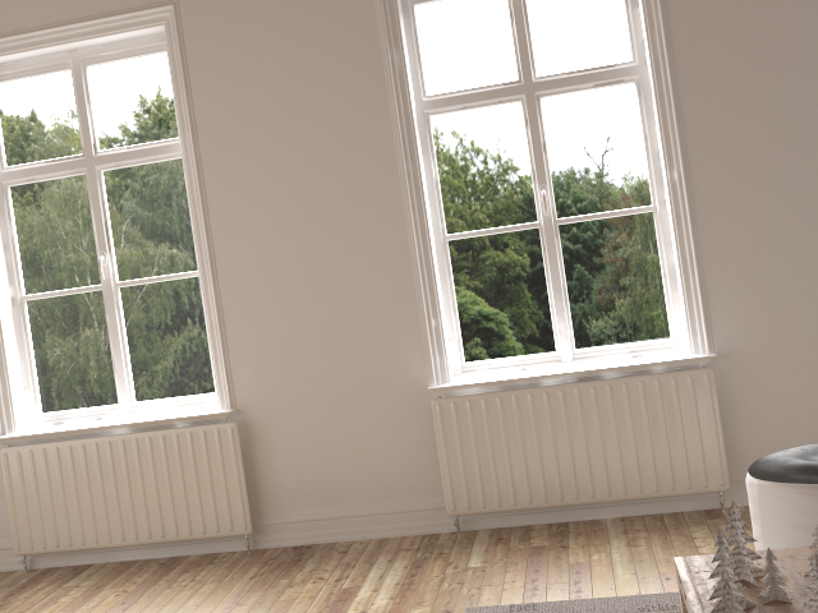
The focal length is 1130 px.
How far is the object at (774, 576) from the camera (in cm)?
281.8
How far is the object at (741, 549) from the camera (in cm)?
300.0
